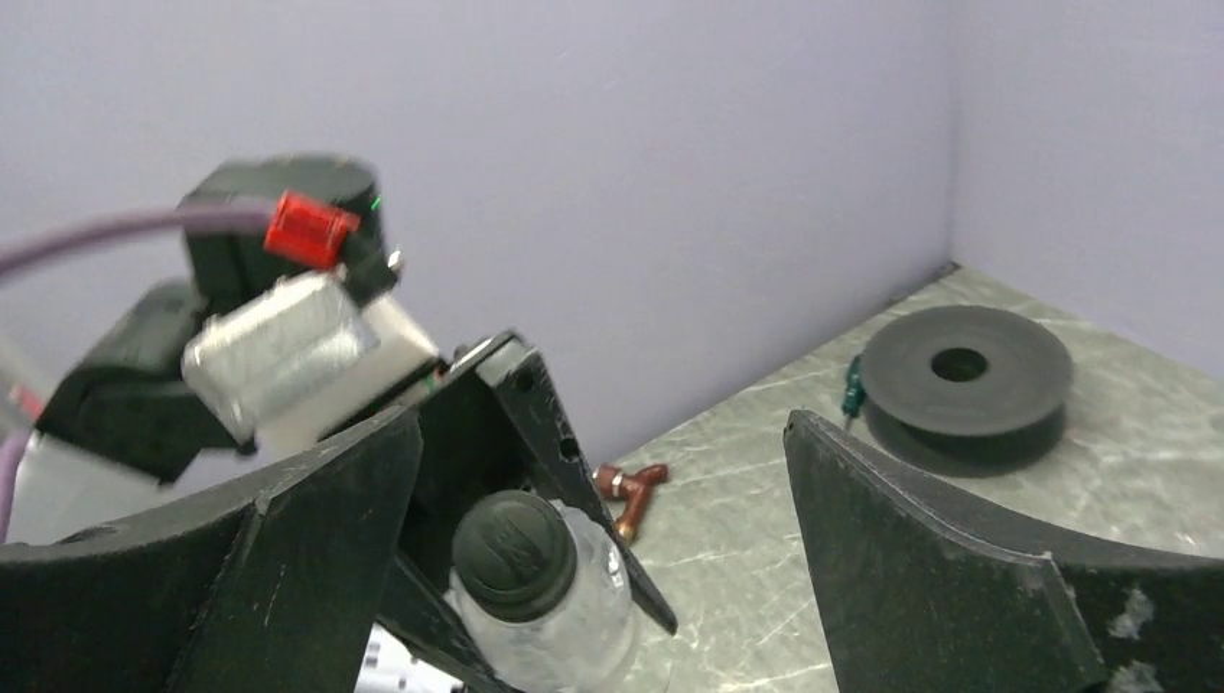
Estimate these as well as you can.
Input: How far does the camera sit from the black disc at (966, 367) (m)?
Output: about 0.669 meters
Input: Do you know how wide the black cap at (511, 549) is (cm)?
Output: about 2.8 centimeters
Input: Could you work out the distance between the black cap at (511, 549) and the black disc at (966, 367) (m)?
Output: about 0.649 meters
